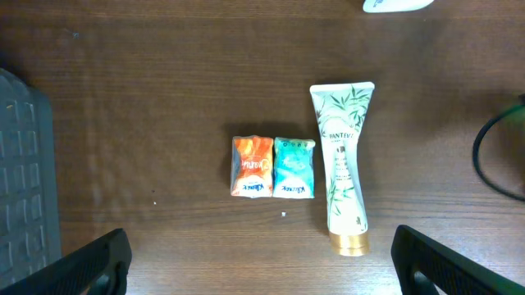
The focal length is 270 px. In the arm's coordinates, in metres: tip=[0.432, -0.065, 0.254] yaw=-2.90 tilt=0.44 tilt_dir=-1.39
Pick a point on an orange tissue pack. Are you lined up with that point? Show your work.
Orange tissue pack: pixel (252, 156)
Going straight down, the gripper lands at: (257, 172)
Error right in the image ≈ -0.007 m
Error up in the image ≈ 0.019 m
Image right, in the arm's axes = (cos(yaw), sin(yaw)) = (cos(-2.90), sin(-2.90)) = (-0.971, -0.239)
Image up, in the arm's axes = (-sin(yaw), cos(yaw)) = (0.239, -0.971)
Move = error right × image right + error up × image up = -0.007 × (-0.971, -0.239) + 0.019 × (0.239, -0.971) = (0.011, -0.017) m
Target = tip + move = (0.432, -0.065) + (0.011, -0.017) = (0.443, -0.082) m
Distance to move = √(0.011² + (-0.017)²) = 0.02025 m
Lined up (within 0.02 m)? 0.02025 ≥ 0.02, so no
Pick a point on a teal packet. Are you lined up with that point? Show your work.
Teal packet: pixel (294, 150)
Going straight down, the gripper lands at: (257, 172)
Error right in the image ≈ 0.045 m
Error up in the image ≈ 0.027 m
Image right, in the arm's axes = (cos(yaw), sin(yaw)) = (cos(-2.90), sin(-2.90)) = (-0.971, -0.239)
Image up, in the arm's axes = (-sin(yaw), cos(yaw)) = (0.239, -0.971)
Move = error right × image right + error up × image up = 0.045 × (-0.971, -0.239) + 0.027 × (0.239, -0.971) = (-0.037, -0.037) m
Target = tip + move = (0.432, -0.065) + (-0.037, -0.037) = (0.395, -0.102) m
Distance to move = √((-0.037)² + (-0.037)²) = 0.052 m
Lined up (within 0.02 m)? 0.052 ≥ 0.02, so no
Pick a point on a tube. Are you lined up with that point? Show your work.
Tube: pixel (341, 99)
Going straight down, the gripper lands at: (257, 172)
Error right in the image ≈ 0.101 m
Error up in the image ≈ 0.089 m
Image right, in the arm's axes = (cos(yaw), sin(yaw)) = (cos(-2.90), sin(-2.90)) = (-0.971, -0.239)
Image up, in the arm's axes = (-sin(yaw), cos(yaw)) = (0.239, -0.971)
Move = error right × image right + error up × image up = 0.101 × (-0.971, -0.239) + 0.089 × (0.239, -0.971) = (-0.077, -0.111) m
Target = tip + move = (0.432, -0.065) + (-0.077, -0.111) = (0.355, -0.176) m
Distance to move = √((-0.077)² + (-0.111)²) = 0.135 m
Lined up (within 0.02 m)? 0.135 ≥ 0.02, so no
